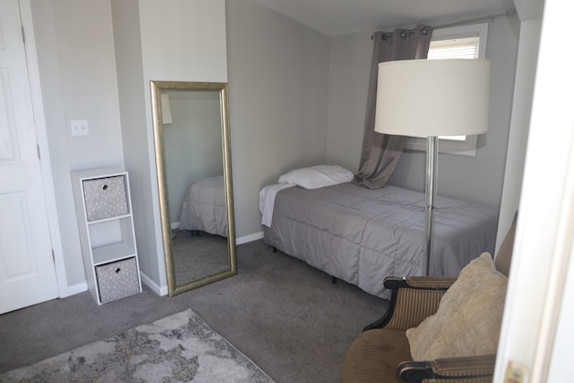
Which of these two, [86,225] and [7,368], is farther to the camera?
[86,225]

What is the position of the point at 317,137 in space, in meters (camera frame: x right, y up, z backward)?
(0.36, 0.64, -4.49)

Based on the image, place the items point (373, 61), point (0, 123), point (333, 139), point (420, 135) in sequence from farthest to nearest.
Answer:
point (333, 139) → point (373, 61) → point (0, 123) → point (420, 135)

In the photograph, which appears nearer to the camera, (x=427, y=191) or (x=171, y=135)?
(x=427, y=191)

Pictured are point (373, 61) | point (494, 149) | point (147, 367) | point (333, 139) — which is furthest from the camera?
point (333, 139)

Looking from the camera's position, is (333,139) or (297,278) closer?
(297,278)

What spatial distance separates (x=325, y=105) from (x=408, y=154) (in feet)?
3.94

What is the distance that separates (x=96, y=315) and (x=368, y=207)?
7.28ft

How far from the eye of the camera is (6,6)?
2.49 metres

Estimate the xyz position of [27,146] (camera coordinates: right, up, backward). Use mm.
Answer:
(-1837, 320, -2692)

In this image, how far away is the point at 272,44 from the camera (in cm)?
388

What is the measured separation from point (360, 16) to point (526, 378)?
11.9 ft

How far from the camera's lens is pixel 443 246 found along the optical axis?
8.14 ft

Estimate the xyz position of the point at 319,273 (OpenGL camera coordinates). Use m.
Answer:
(0.29, -0.73, -3.39)

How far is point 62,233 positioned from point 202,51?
70.2 inches

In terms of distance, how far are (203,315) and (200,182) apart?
1064 mm

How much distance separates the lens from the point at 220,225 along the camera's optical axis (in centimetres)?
334

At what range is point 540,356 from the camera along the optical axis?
0.50 m

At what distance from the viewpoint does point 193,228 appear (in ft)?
10.6

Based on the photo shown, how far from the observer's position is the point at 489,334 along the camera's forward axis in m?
1.20

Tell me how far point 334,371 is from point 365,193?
5.83ft

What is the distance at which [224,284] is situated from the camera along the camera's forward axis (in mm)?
3200

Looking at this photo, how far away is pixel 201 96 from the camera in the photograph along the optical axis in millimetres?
3020
